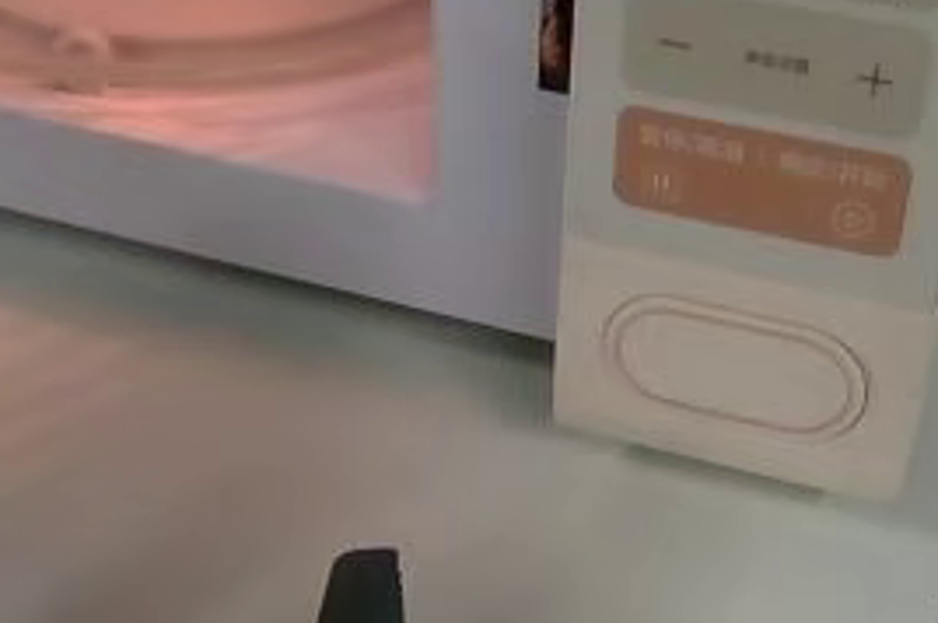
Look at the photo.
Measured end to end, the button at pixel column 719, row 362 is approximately 5.8 cm.
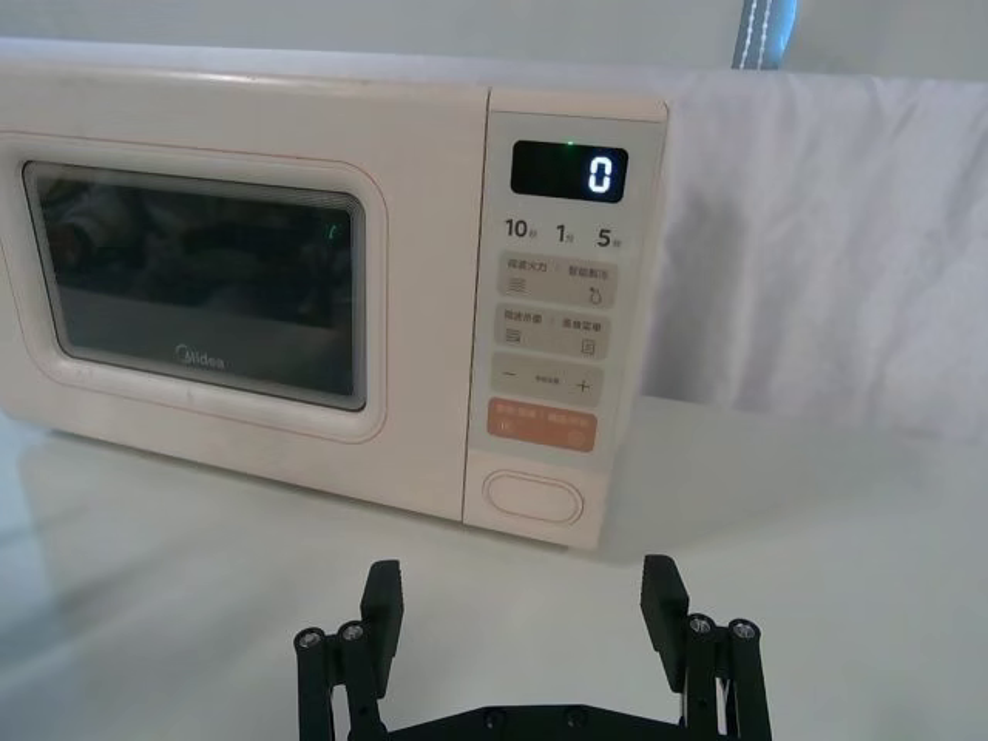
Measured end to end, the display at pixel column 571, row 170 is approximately 5.1 cm.
